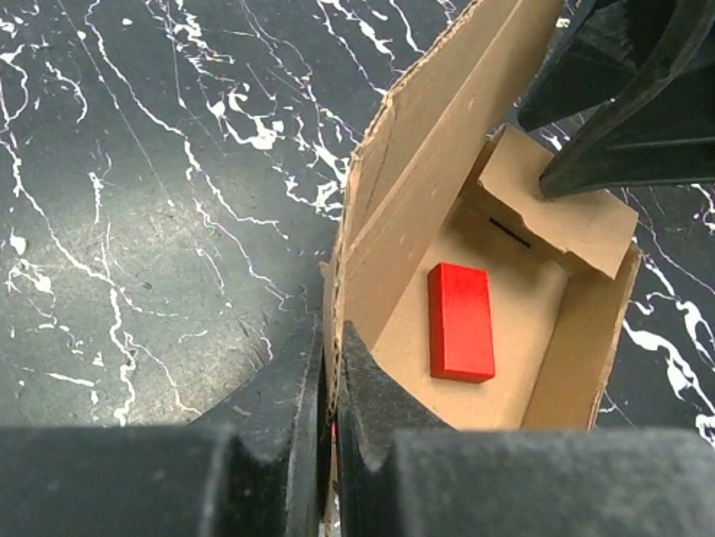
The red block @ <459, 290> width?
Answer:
Roughly 3.1 cm.
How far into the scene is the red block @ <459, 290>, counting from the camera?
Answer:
Somewhere near 28.7 cm.
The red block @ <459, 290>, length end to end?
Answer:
It's about 5.9 cm long.
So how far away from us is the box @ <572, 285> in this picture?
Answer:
About 31.7 cm.
